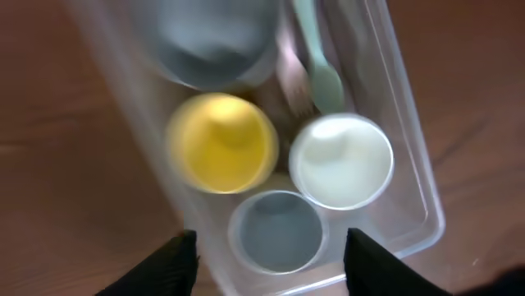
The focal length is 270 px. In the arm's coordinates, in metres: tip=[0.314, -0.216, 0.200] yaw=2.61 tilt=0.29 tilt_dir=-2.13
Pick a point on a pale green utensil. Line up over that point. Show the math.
Pale green utensil: pixel (316, 49)
Where the gripper would land: (262, 160)
Error right in the image ≈ 0.057 m
Error up in the image ≈ 0.107 m
Image right, in the arm's axes = (cos(yaw), sin(yaw)) = (cos(2.61), sin(2.61)) = (-0.862, 0.507)
Image up, in the arm's axes = (-sin(yaw), cos(yaw)) = (-0.507, -0.862)
Move = error right · image right + error up · image up = 0.057 · (-0.862, 0.507) + 0.107 · (-0.507, -0.862) = (-0.103, -0.063) m
New position = tip + move = (0.314, -0.216) + (-0.103, -0.063) = (0.211, -0.279) m
Length of the move = √((-0.103)² + (-0.063)²) = 0.121 m
Already lined up (within 0.02 m)? 0.121 ≥ 0.02, so no
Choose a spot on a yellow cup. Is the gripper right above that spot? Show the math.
Yellow cup: pixel (221, 144)
Where the gripper would land: (262, 160)
Error right in the image ≈ -0.037 m
Error up in the image ≈ 0.012 m
Image right, in the arm's axes = (cos(yaw), sin(yaw)) = (cos(2.61), sin(2.61)) = (-0.862, 0.507)
Image up, in the arm's axes = (-sin(yaw), cos(yaw)) = (-0.507, -0.862)
Move = error right · image right + error up · image up = -0.037 · (-0.862, 0.507) + 0.012 · (-0.507, -0.862) = (0.026, -0.029) m
New position = tip + move = (0.314, -0.216) + (0.026, -0.029) = (0.340, -0.245) m
Length of the move = √(0.026² + (-0.029)²) = 0.039 m
Lined up (within 0.02 m)? 0.039 ≥ 0.02, so no
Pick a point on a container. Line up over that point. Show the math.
Container: pixel (408, 156)
Where the gripper would land: (262, 160)
Error right in the image ≈ 0.169 m
Error up in the image ≈ -0.010 m
Image right, in the arm's axes = (cos(yaw), sin(yaw)) = (cos(2.61), sin(2.61)) = (-0.862, 0.507)
Image up, in the arm's axes = (-sin(yaw), cos(yaw)) = (-0.507, -0.862)
Move = error right · image right + error up · image up = 0.169 · (-0.862, 0.507) + (-0.010) · (-0.507, -0.862) = (-0.141, 0.094) m
New position = tip + move = (0.314, -0.216) + (-0.141, 0.094) = (0.173, -0.122) m
Length of the move = √((-0.141)² + 0.094²) = 0.169 m
Already lined up (within 0.02 m)? 0.169 ≥ 0.02, so no
